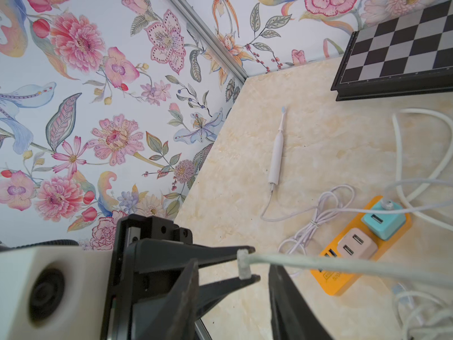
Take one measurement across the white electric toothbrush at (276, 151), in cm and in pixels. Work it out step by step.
True span ≈ 23.4 cm
Endpoints: (272, 189), (282, 106)
Span in the image = √((282 - 272)² + (189 - 106)²) = 84 px
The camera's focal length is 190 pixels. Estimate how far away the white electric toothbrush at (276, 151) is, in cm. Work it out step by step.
Distance from the camera = focal length × true span / span in the image = 190 × 23.4 / 84 = 52.9 cm
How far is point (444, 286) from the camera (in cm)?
22.5
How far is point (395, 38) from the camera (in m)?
0.370
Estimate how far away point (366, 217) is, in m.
0.249
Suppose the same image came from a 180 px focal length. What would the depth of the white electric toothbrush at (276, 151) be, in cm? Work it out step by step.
Distance from the camera = focal length × true span / span in the image = 180 × 23.4 / 84 = 50.1 cm
